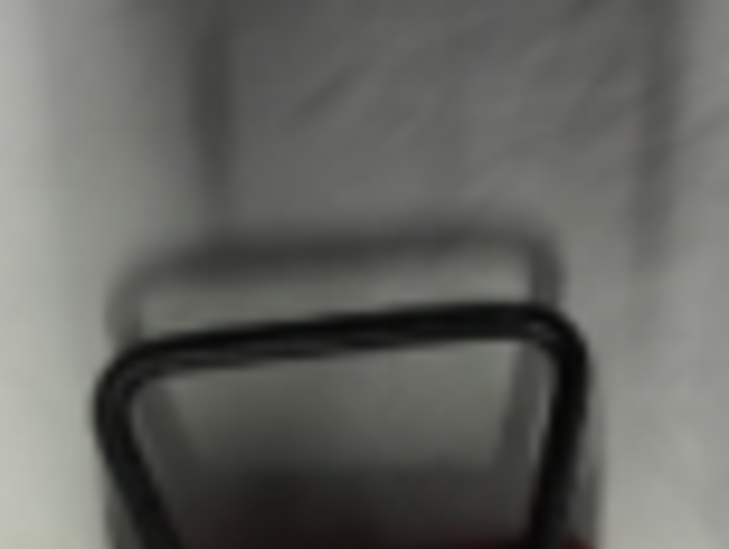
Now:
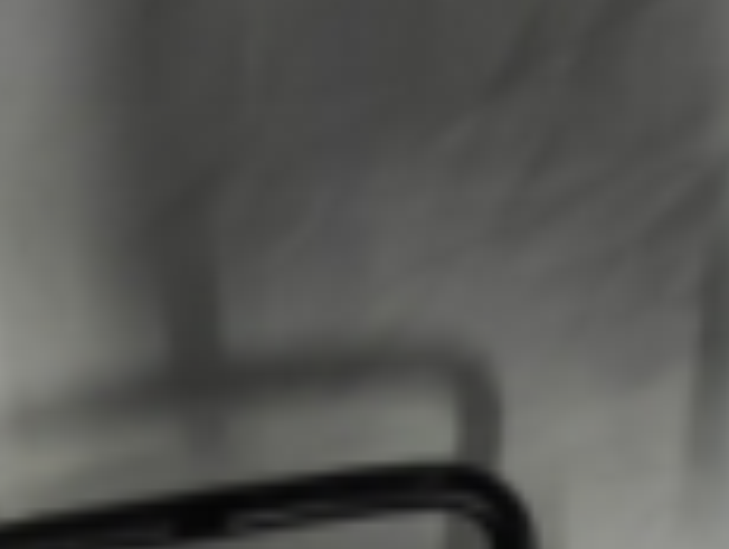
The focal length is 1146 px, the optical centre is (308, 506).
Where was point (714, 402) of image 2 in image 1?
out of view
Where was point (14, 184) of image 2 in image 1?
[193, 74]
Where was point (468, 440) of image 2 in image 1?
[535, 301]
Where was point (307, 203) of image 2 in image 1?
[420, 100]
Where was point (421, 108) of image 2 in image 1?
[514, 27]
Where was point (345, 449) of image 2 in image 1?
[436, 304]
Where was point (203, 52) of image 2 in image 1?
out of view
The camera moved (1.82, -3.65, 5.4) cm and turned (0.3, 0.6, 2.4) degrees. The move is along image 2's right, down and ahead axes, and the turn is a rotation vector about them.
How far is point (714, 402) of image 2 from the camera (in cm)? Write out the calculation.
Same point in image 1: out of view, so can't triangulate
Estimated depth ≈ 21.4 cm
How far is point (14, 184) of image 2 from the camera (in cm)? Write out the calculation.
Same point in image 1: (193, 74)
Lens distortion: small
Without the rotation = (193, 74) rotated by (-0.3, -0.6, -2.4) degrees = (163, 86)
Disparity in x = 163 − 14 = 149 px
Pixels from centre = 163 − 308 = -145 px
Depth = (focal length × move right − pixels from centre × move ahead) ÷ disparity = (1146 × 1.82 − (-145) × 5.4) ÷ 149 = (2085.72 − (-783)) ÷ 149 = 2868.72 ÷ 149 = 19.3 cm
